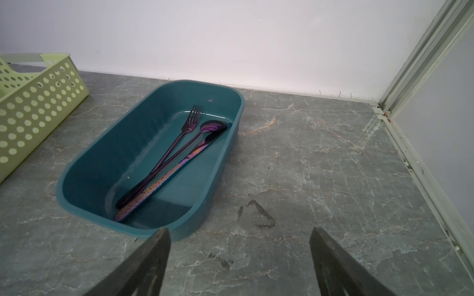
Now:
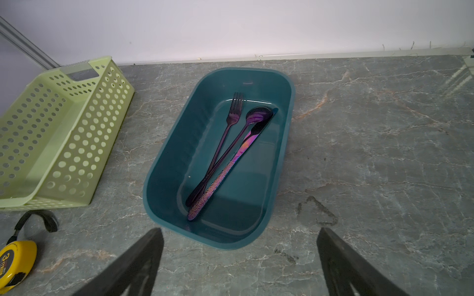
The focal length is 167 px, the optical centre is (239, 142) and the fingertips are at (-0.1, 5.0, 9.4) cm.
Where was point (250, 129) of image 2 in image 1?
[204, 138]
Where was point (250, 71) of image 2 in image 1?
[209, 86]
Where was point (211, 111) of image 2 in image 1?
[167, 118]
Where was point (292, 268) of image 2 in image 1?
[225, 274]
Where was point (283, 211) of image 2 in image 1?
[224, 214]
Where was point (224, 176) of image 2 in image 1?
[167, 177]
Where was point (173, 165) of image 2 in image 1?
[110, 159]
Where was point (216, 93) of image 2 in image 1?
[175, 103]
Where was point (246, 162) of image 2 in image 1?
[194, 166]
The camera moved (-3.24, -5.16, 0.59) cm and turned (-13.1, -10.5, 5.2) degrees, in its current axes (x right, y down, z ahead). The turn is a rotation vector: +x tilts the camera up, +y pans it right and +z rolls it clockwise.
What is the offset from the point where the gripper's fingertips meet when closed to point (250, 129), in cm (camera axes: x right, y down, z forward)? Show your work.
In image 1: (204, 138)
Lens distortion: small
Without the rotation = (204, 138) rotated by (13.1, 10.5, -5.2) degrees = (233, 101)
Shift in y = 101 − 129 = -28 px
Pixels from centre = 101 − 142 = -41 px
Depth = (focal length × move down − pixels from centre × move ahead) ÷ shift = (167 × (-5.16) − (-41) × 0.59) ÷ (-28) = (-861.72 − (-24.19)) ÷ (-28) = -837.53 ÷ (-28) = 29.9 cm
Right of the camera = (x − centre x) × depth ÷ focal length = (250 − 239) × 29.9 ÷ 167 = 2.0 cm
Down from the camera = (y − centre y) × depth ÷ focal length = (129 − 142) × 29.9 ÷ 167 = -2.3 cm
Offset = (right, down, depth) − fingertips = (2.0, -2.3, 29.9) − (-0.1, 5.0, 9.4) = (2.1, -7.3, 20.5) cm
Between the fingers? no
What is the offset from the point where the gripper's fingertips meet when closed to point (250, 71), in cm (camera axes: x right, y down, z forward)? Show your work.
In image 1: (209, 86)
Lens distortion: small
Without the rotation = (209, 86) rotated by (13.1, 10.5, -5.2) degrees = (231, 43)
Shift in y = 43 − 71 = -28 px
Pixels from centre = 43 − 142 = -99 px
Depth = (focal length × move down − pixels from centre × move ahead) ÷ shift = (167 × (-5.16) − (-99) × 0.59) ÷ (-28) = (-861.72 − (-58.41)) ÷ (-28) = -803.31 ÷ (-28) = 28.7 cm
Right of the camera ≈ 1.9 cm
Down from the camera ≈ -11.4 cm
Offset = (right, down, depth) − fingertips = (1.9, -11.4, 28.7) − (-0.1, 5.0, 9.4) = (2.0, -16.4, 19.3) cm
Between the fingers? no
